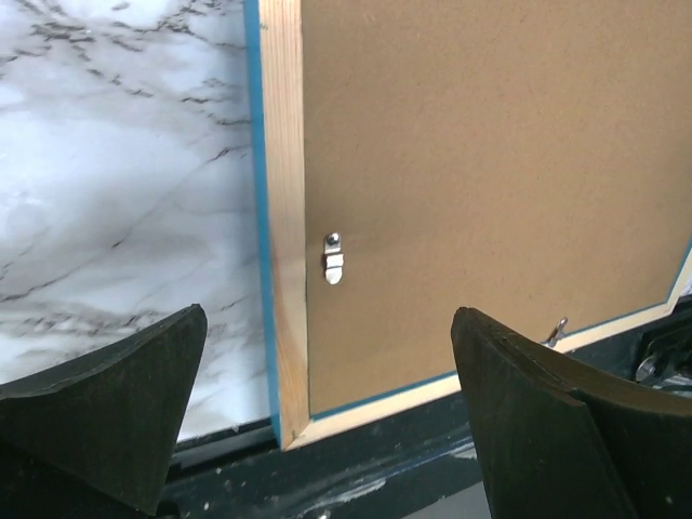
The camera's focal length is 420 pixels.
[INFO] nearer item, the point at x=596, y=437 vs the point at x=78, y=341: The point at x=596, y=437
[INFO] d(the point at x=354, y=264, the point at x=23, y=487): 5.9in
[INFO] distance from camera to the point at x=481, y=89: 7.6in
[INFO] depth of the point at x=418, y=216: 8.1in
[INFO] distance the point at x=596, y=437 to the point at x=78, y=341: 7.1in
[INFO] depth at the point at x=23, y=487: 2.5in
